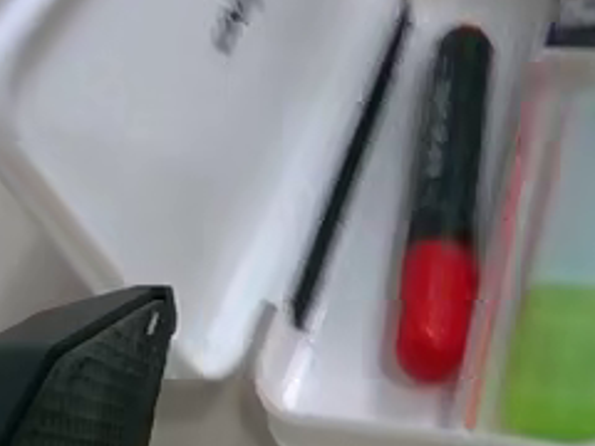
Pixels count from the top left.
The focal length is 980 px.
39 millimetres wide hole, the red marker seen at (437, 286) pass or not Yep.
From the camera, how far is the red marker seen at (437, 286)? 22.6 centimetres from the camera.
